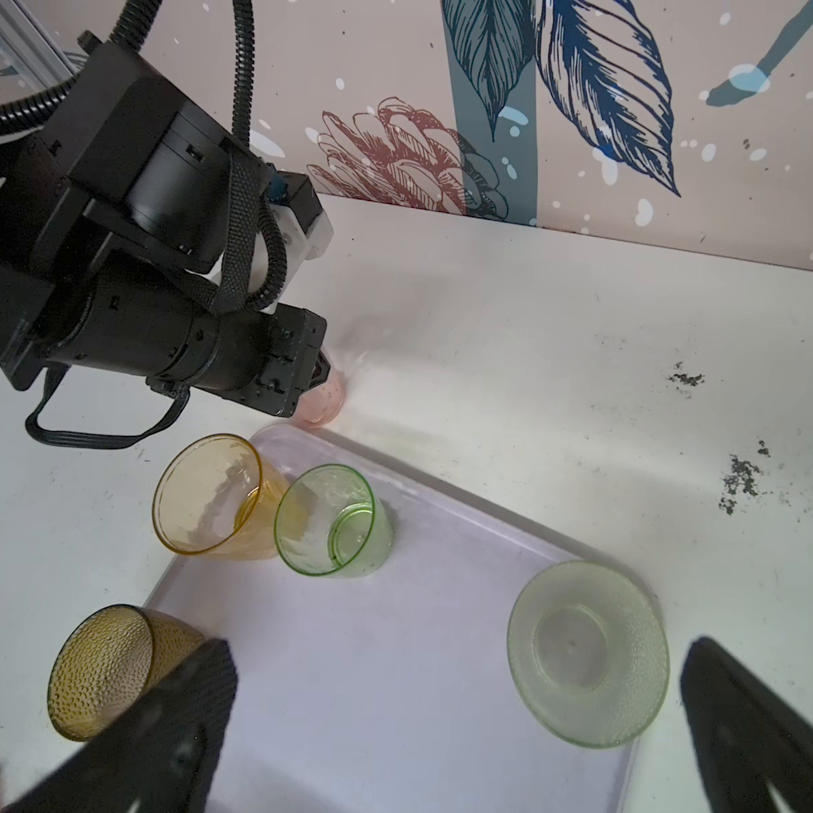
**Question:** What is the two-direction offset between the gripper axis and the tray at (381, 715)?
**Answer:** The gripper should go 5.3 cm to the left and 25.3 cm down.

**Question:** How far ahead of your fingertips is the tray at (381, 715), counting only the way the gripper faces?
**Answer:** Roughly 13.8 cm.

